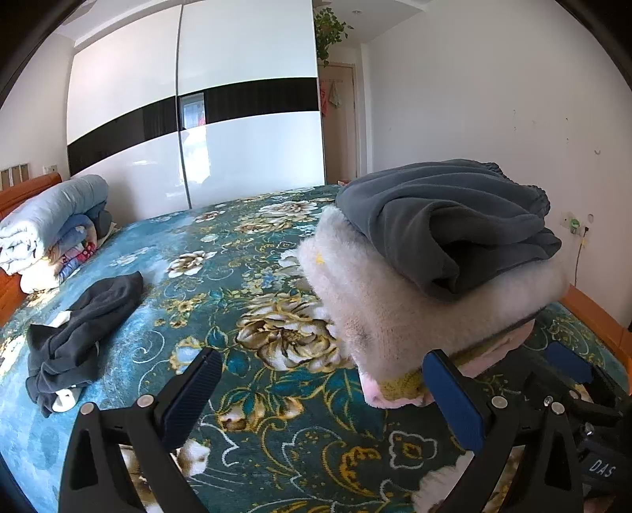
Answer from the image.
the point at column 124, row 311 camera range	41 cm.
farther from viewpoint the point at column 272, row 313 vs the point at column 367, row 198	The point at column 272, row 313.
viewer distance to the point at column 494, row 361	25 cm.
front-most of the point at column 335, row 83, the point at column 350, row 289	The point at column 350, row 289.
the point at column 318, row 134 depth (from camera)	156 cm.
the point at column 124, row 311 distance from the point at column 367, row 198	55 cm.
